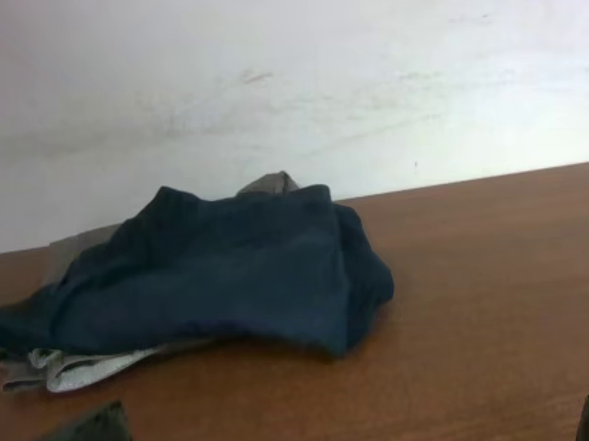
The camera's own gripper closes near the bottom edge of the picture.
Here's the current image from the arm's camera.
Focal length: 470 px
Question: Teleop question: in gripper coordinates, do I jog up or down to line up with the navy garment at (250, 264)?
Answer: down

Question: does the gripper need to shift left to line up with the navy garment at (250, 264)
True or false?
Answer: True

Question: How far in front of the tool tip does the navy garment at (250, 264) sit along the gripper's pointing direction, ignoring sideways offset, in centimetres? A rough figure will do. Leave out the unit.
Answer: 27

